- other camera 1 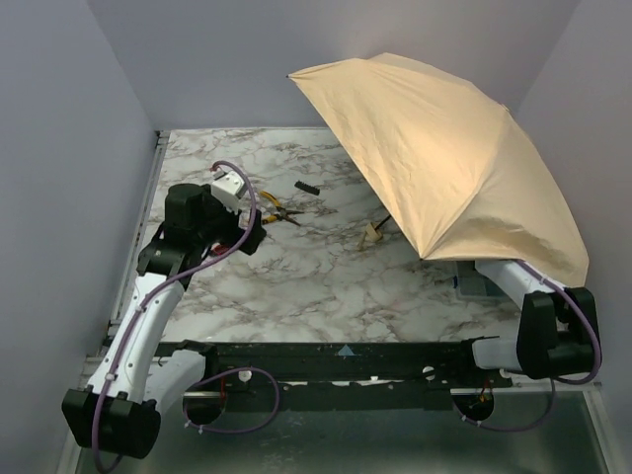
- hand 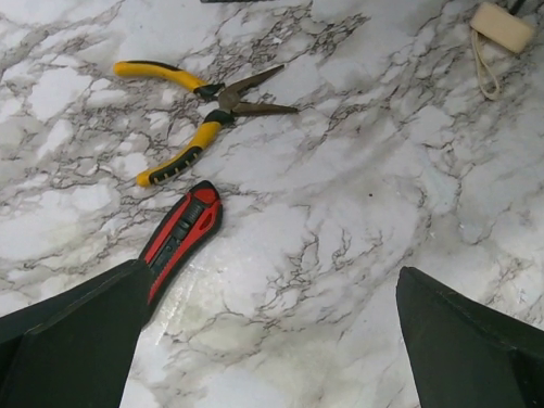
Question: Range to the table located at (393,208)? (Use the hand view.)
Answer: Somewhere near 36.8 cm.

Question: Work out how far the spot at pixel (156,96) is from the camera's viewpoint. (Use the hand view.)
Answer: That's 38.7 cm.

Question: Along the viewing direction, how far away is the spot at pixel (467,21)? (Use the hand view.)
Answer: The spot at pixel (467,21) sits about 40.9 cm away.

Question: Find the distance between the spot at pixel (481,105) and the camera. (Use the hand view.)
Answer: It's about 39.0 cm away.

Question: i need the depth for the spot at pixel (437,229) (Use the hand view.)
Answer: Maybe 36.4 cm.

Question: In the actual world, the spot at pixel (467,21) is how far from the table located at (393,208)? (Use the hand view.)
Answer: It comes to 20.3 cm.

